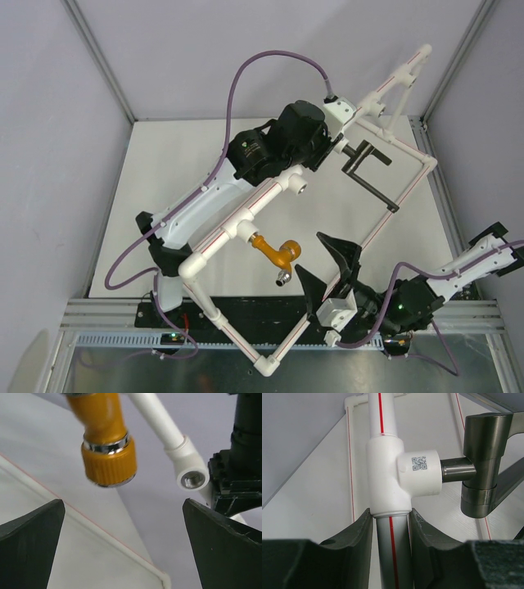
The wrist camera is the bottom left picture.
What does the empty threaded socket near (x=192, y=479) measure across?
28 mm
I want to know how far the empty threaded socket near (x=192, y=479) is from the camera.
258 mm
